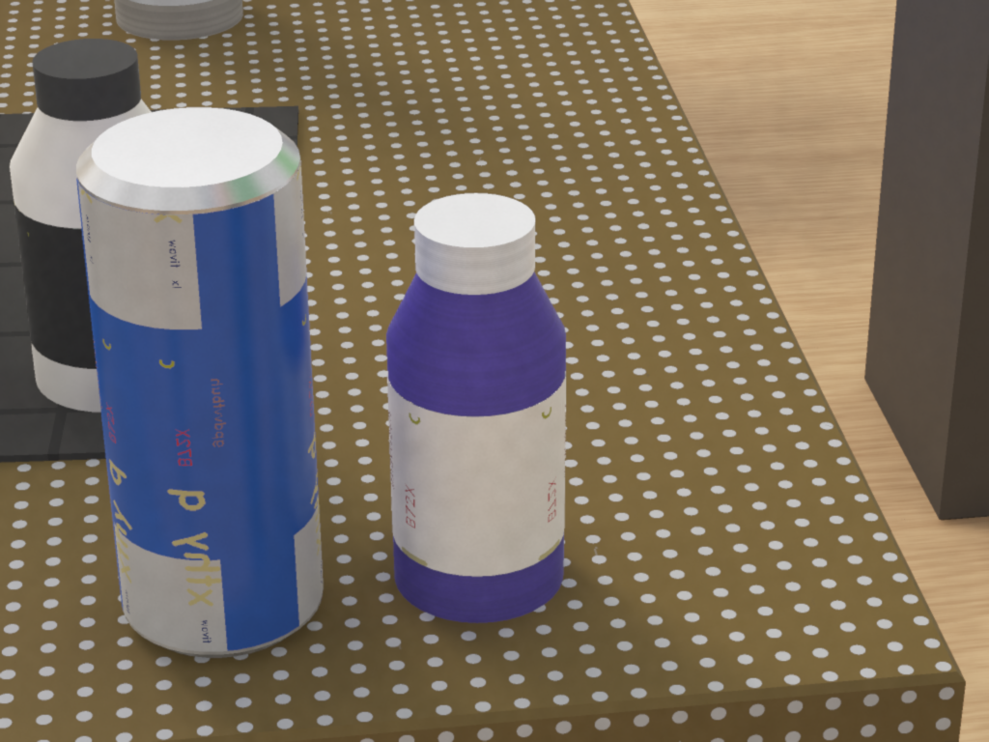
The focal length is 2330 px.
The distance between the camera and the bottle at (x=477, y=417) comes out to 58.2 cm.
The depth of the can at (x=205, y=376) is 55.4 cm.
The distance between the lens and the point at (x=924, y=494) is 208.8 cm.
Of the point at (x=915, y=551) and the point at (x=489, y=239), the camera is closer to the point at (x=489, y=239).
